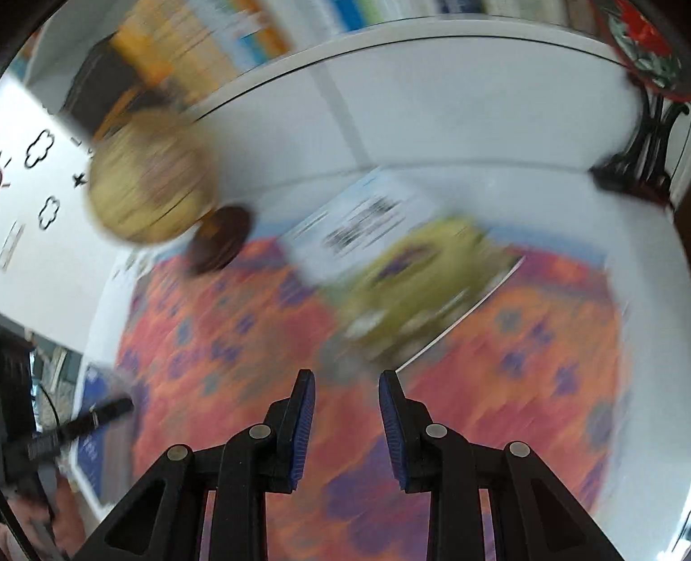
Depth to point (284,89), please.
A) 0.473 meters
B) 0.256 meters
B
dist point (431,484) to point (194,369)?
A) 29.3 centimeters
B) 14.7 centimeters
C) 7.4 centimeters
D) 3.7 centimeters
A
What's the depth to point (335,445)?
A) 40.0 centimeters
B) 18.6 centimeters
B
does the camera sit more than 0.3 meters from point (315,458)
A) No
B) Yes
A
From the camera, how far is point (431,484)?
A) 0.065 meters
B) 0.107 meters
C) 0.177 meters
A
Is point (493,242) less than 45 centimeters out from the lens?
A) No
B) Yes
B
